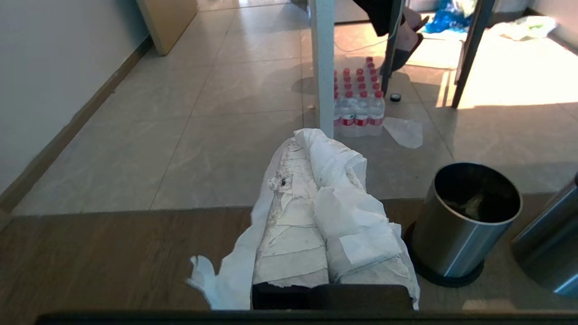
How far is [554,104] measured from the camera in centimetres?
136.7

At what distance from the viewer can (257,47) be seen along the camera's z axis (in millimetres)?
2131

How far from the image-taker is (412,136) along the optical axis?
1.290 metres

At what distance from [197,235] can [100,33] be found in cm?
153.2

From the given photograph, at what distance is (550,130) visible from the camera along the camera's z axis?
48.85 inches

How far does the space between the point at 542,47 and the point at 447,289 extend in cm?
178.3

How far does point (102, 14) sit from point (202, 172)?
1359mm

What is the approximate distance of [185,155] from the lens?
1330 millimetres

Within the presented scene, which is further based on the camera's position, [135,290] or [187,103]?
[187,103]

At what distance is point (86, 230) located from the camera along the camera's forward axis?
3.546ft

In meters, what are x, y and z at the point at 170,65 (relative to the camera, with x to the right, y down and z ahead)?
(-0.838, -0.694, 2.047)

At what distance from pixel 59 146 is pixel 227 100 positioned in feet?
2.803

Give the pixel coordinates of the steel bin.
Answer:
[465,217]

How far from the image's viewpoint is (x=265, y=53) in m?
2.040

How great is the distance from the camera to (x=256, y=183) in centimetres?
117.3

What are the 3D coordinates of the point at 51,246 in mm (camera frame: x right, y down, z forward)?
(-855, 295, 1045)

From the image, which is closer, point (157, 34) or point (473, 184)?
point (473, 184)

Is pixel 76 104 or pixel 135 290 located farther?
pixel 76 104
